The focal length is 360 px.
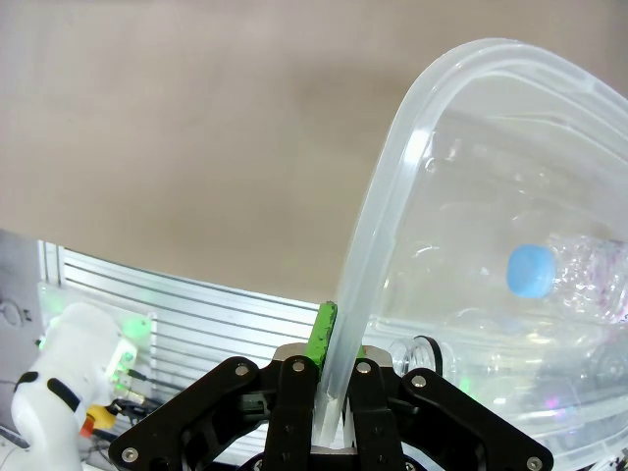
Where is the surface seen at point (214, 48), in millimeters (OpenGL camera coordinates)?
(-89, 171, -278)

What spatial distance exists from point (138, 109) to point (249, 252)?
0.596 ft

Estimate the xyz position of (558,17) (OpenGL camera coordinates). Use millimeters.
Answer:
(270, 247, -268)

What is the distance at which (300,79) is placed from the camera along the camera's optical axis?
295 millimetres

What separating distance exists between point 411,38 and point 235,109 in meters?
0.18

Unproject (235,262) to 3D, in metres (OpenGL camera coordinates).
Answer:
(-0.081, -0.023, -0.362)

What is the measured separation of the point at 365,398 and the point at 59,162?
14.82 inches

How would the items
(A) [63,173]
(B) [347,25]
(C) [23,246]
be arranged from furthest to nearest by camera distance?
(C) [23,246] → (A) [63,173] → (B) [347,25]

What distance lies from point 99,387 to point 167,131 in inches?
16.62

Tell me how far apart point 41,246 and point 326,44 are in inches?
22.04

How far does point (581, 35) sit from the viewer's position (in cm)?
27.5

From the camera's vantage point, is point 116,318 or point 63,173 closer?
point 63,173

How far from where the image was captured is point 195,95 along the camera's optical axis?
294 mm

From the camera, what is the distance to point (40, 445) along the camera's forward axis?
0.29 meters

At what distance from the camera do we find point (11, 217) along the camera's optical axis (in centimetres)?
32.1

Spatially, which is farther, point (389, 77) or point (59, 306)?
point (59, 306)

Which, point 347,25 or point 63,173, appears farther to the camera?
point 63,173

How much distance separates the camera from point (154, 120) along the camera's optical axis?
29.9 centimetres

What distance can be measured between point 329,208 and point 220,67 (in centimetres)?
16.9

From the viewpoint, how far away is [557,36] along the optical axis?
27.8cm

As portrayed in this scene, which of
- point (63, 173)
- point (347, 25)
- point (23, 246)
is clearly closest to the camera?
point (347, 25)

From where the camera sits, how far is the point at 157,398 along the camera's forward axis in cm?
61.8

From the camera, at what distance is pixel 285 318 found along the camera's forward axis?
568mm
